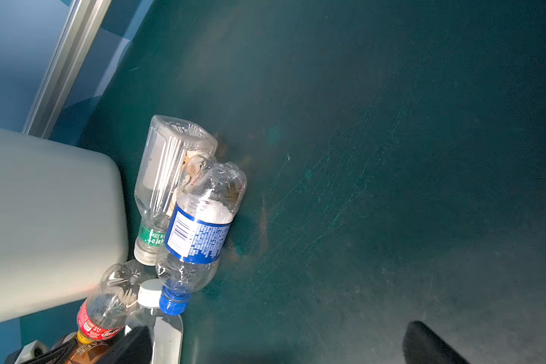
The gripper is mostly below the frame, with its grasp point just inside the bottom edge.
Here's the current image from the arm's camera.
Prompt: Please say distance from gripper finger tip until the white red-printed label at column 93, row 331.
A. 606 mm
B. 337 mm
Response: B

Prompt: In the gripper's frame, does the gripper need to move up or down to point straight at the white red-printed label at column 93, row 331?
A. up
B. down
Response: B

